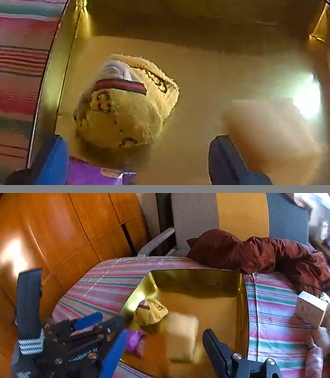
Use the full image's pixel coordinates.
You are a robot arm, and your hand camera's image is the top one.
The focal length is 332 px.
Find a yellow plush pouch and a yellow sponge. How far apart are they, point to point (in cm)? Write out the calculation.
Yellow plush pouch: pixel (127, 103), depth ≈ 21.9 cm
Yellow sponge: pixel (274, 127), depth ≈ 17.5 cm
Offset across the image ≈ 8.6 cm
Depth offset = 21.9 − 17.5 = 4.4 cm
Total distance = √(offset across the image² + depth offset²) = √(8.6² + 4.4²) = 9.7 cm
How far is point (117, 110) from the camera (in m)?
0.217
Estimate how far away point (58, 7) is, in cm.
34.2
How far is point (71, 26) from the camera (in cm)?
29.6
